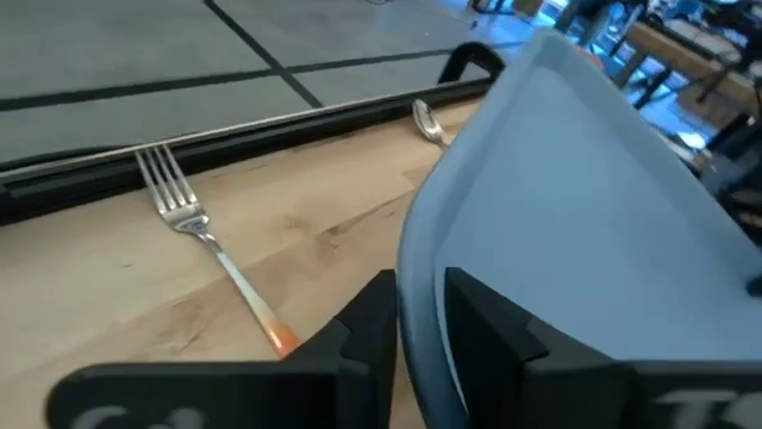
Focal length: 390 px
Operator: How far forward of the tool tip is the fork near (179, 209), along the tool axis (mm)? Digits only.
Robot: 162
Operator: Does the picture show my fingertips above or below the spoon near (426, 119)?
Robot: Below
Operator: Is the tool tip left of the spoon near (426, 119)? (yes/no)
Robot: Yes
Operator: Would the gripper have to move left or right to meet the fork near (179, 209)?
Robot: left
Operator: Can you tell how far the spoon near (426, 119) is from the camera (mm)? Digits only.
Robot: 444
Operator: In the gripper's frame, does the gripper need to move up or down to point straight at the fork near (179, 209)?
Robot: down
